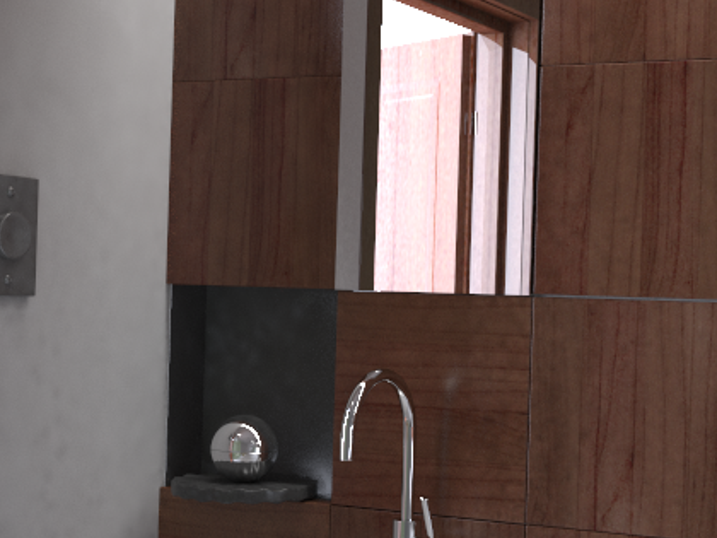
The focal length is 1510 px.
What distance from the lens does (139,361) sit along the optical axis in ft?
7.73

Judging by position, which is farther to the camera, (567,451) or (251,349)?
(251,349)

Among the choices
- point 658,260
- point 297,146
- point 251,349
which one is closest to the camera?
point 658,260

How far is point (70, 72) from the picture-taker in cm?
222

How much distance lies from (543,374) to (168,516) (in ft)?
2.23

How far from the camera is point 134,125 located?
2337mm

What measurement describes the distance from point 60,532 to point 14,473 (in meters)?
0.13

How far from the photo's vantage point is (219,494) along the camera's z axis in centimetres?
222

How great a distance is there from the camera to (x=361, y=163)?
7.32 feet

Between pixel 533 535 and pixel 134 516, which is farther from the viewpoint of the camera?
pixel 134 516

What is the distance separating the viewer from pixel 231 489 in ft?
7.31

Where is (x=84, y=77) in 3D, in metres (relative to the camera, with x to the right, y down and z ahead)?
(-0.39, -0.28, 2.24)

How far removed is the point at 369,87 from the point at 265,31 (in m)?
0.21

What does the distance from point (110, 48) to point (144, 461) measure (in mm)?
631

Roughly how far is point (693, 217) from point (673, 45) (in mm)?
232

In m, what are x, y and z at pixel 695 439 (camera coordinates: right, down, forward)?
(0.44, 0.23, 1.96)

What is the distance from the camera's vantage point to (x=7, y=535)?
6.95 feet

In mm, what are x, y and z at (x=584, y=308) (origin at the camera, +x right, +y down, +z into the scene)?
(309, 54, 2050)

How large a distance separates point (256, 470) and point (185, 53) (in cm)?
66

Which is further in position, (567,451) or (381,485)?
(381,485)

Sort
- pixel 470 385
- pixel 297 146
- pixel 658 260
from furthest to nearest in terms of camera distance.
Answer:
1. pixel 297 146
2. pixel 470 385
3. pixel 658 260

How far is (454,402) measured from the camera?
215 centimetres

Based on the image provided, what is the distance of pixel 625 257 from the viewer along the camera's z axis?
79.6 inches
